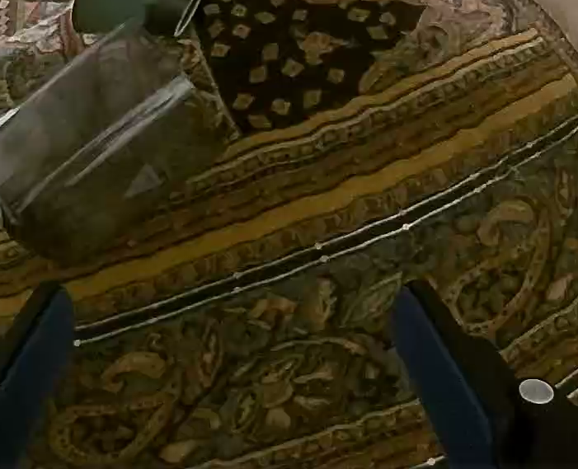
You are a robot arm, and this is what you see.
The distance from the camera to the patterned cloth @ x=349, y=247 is 8.5 in.
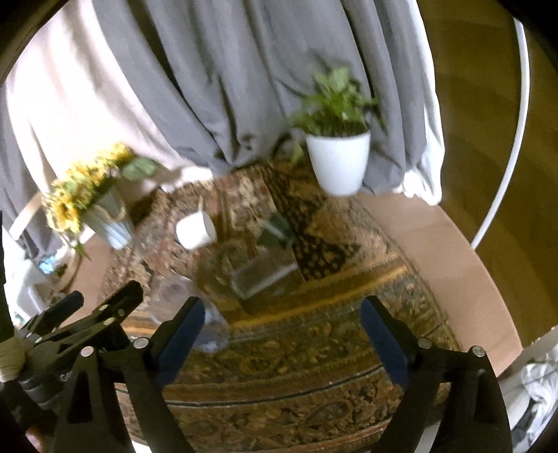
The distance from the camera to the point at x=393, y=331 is 3.0 in.
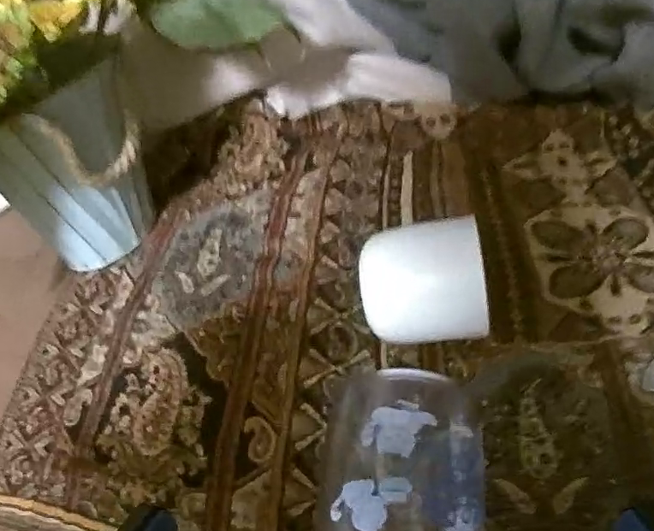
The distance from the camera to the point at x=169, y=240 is 16.9 in.
